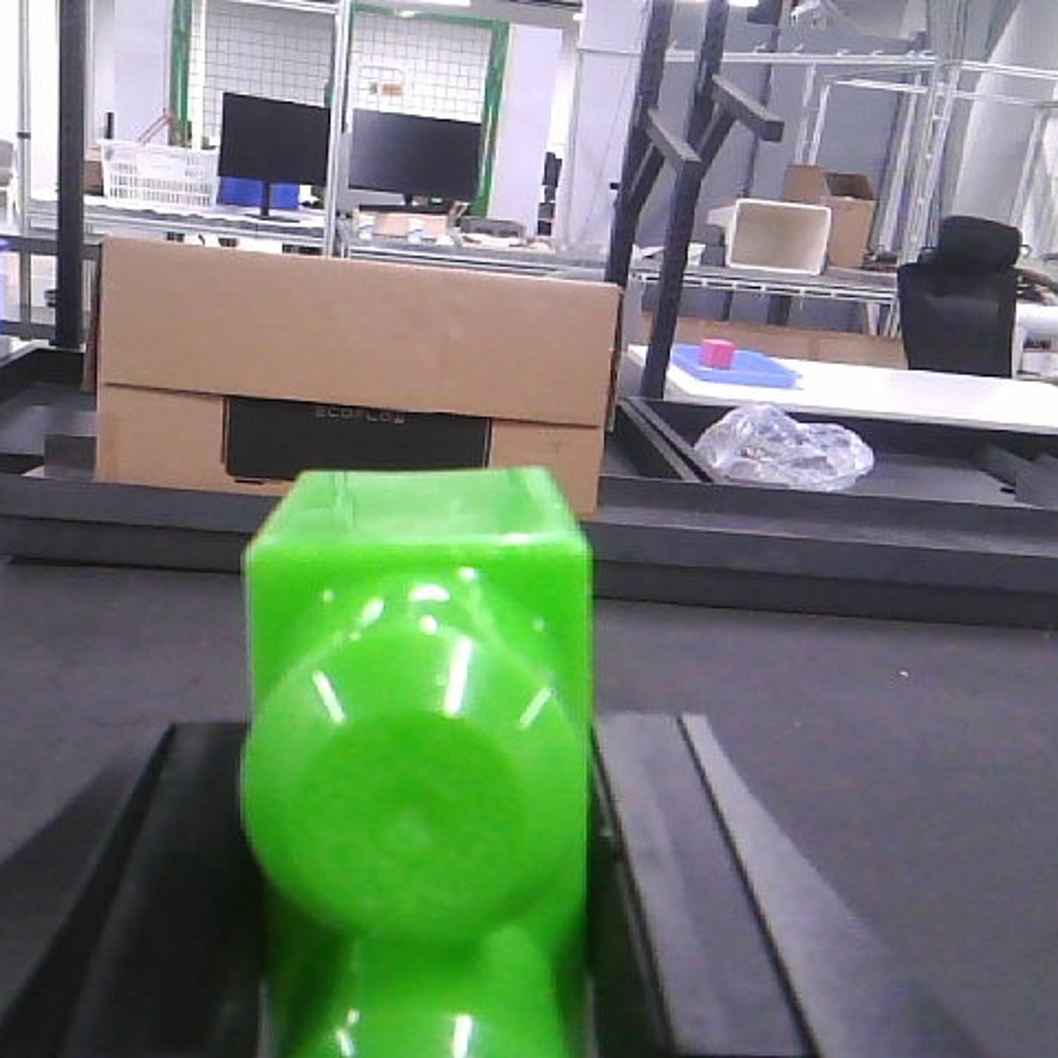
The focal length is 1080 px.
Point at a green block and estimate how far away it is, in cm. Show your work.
Position in the image: (415, 783)
Opposite edges: (245, 763), (587, 763)
Size in the image = 587 - 245 = 342 px
Physical size ≈ 2.8 cm
Distance = focal length × physical size / size in the image = 1080 × 2.8 / 342 = 8.8 cm
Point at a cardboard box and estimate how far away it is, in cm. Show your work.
Position in the image: (252, 369)
Opposite edges: (101, 358), (605, 405)
Size in the image = √((605 - 101)² + (405 - 358)²) = 506 px
Physical size ≈ 44.7 cm
Distance = focal length × physical size / size in the image = 1080 × 44.7 / 506 = 95.4 cm
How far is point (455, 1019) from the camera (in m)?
0.085
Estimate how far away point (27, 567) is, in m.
0.964
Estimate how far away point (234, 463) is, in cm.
97.2
